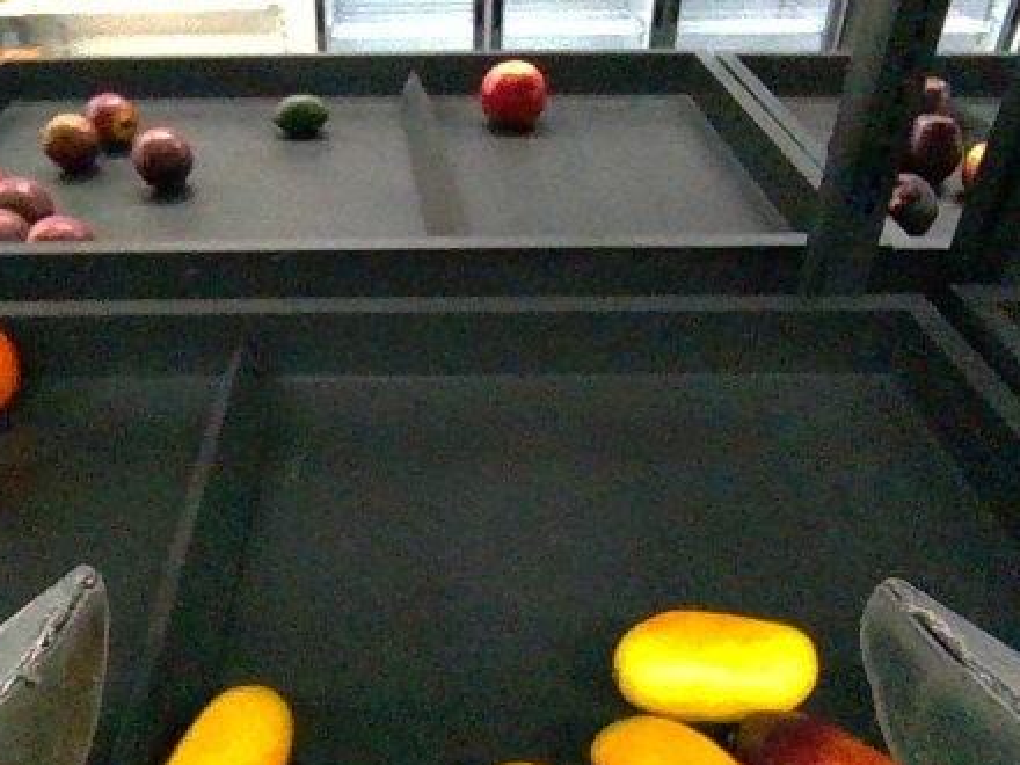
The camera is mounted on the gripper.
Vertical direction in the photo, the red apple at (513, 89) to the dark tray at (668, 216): down.
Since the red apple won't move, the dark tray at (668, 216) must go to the left in the image to meet it.
